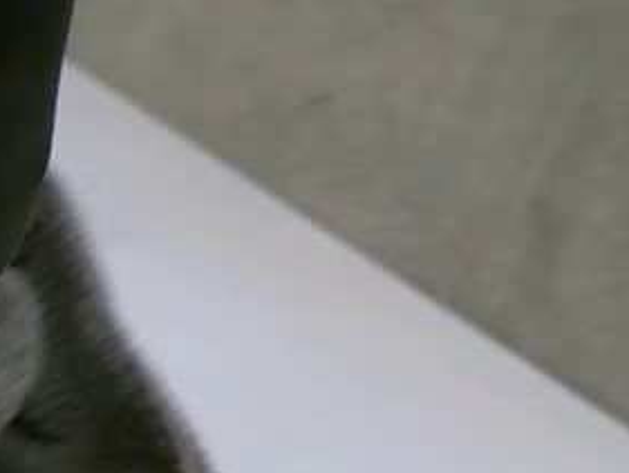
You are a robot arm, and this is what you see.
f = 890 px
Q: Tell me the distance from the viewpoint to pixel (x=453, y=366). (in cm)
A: 63.5 cm
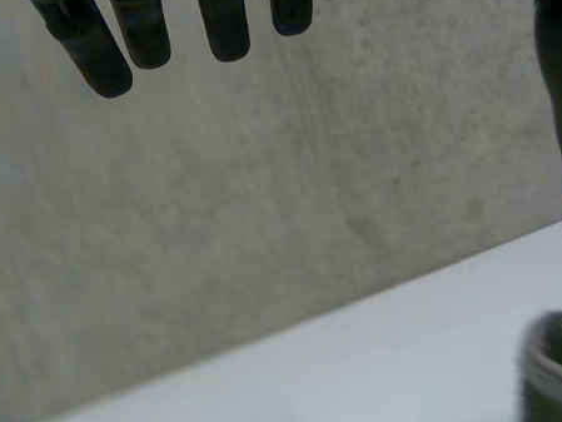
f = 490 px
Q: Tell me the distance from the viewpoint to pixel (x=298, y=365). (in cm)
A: 60.2 cm
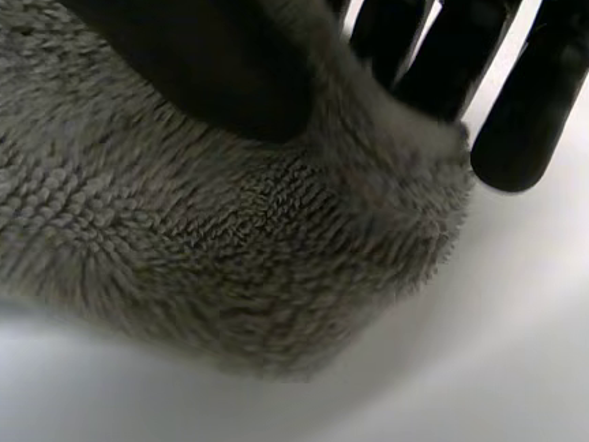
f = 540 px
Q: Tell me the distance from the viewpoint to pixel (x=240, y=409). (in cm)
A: 17.0 cm
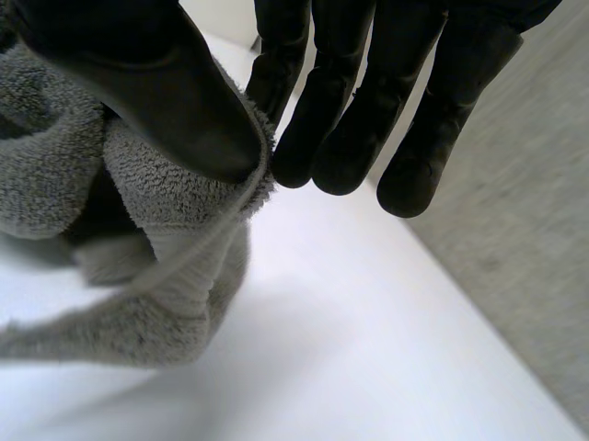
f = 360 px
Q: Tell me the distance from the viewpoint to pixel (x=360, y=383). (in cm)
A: 35.9 cm
